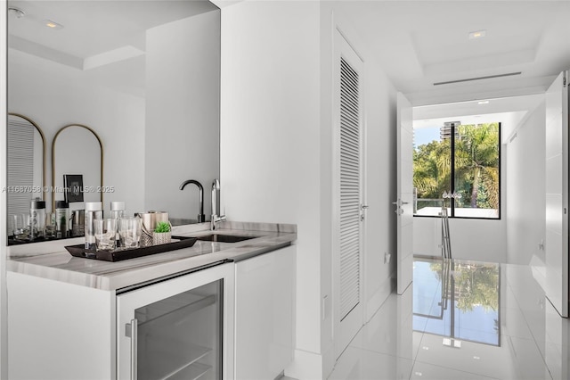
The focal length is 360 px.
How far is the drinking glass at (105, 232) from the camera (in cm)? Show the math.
Endpoints: (105, 218), (105, 250)
True span ≈ 12.1 cm
Span in pixels = 250 - 218 = 32 px
Distance from the camera = focal length × true span / span in pixels = 360 × 12.1 / 32 = 136.1 cm
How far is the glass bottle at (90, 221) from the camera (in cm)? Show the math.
Endpoints: (93, 201), (93, 249)
True span ≈ 18.3 cm
Span in pixels = 249 - 201 = 48 px
Distance from the camera = focal length × true span / span in pixels = 360 × 18.3 / 48 = 137.2 cm
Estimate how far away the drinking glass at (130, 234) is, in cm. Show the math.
Endpoints: (130, 217), (130, 248)
True span ≈ 12.7 cm
Span in pixels = 248 - 217 = 31 px
Distance from the camera = focal length × true span / span in pixels = 360 × 12.7 / 31 = 147.5 cm
